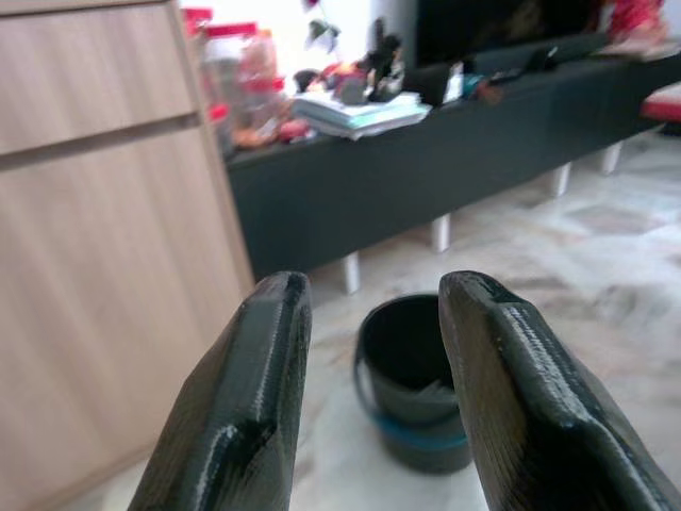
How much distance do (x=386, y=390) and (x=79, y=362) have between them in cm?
53.6

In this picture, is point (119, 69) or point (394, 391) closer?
point (119, 69)

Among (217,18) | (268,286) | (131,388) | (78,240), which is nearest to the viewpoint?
(268,286)

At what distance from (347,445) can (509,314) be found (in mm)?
957

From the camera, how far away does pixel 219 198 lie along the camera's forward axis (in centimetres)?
74.9

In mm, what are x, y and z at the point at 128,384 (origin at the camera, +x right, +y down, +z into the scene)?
(-404, 251, 807)

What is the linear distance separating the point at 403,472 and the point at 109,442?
0.59m

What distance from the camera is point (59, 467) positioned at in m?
0.81

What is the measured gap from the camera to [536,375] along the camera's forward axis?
60 millimetres

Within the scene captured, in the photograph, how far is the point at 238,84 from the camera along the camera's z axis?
3.115 feet

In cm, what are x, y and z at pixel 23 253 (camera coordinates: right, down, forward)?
(-46.4, 0.4, 62.5)

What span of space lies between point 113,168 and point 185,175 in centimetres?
10.6

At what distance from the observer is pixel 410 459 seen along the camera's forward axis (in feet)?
2.81

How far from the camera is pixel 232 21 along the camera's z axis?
118.7cm

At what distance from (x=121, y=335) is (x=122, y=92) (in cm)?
41.1

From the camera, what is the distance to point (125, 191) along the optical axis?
663mm

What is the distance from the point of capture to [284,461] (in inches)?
2.53

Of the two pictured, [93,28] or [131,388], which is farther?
[131,388]

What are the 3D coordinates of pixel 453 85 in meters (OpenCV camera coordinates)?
(0.308, -0.462, 1.203)

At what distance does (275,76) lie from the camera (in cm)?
109.2

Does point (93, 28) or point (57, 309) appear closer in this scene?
point (93, 28)

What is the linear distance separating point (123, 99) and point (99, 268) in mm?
268

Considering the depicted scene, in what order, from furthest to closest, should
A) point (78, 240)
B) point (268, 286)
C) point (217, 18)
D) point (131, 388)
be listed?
point (217, 18)
point (131, 388)
point (78, 240)
point (268, 286)
